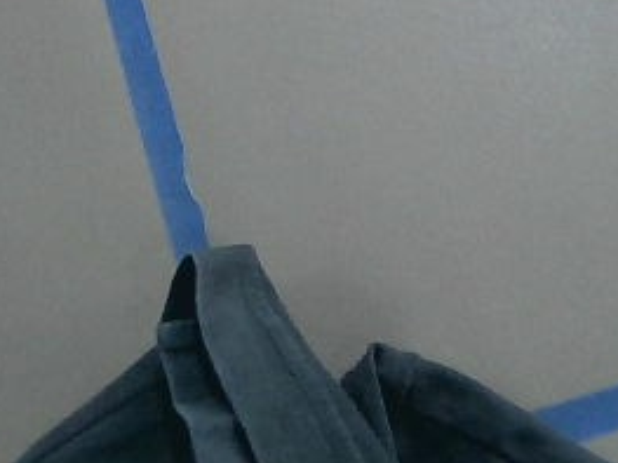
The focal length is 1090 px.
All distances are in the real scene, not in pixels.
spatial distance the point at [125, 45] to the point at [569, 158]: 4.8 in
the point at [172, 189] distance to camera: 11.0 in
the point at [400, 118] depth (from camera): 11.0 in
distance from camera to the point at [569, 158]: 10.7 in
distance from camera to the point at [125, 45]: 11.4 in
